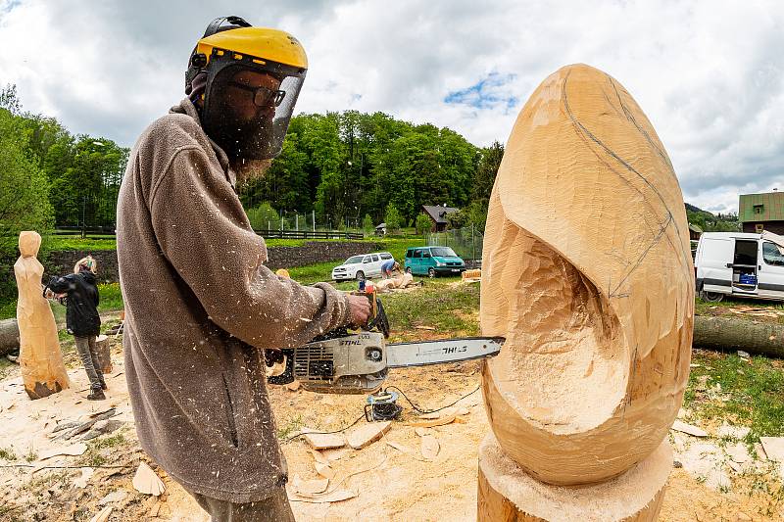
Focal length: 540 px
**the tall carved wooden statue located at column 584, row 308, width
No need to be exact. Reply in plain English.**
My estimate is 0.5m.

**Planning a pinch grasp: is the yellow safety helmet located at column 228, row 91 narrower than the 0.1m finger gap?**
no

**Work out how far the tall carved wooden statue located at column 584, row 308 is from the yellow safety helmet located at column 228, row 91. No need to be exact. Reply in plain English.**
I'd say 1.0m.

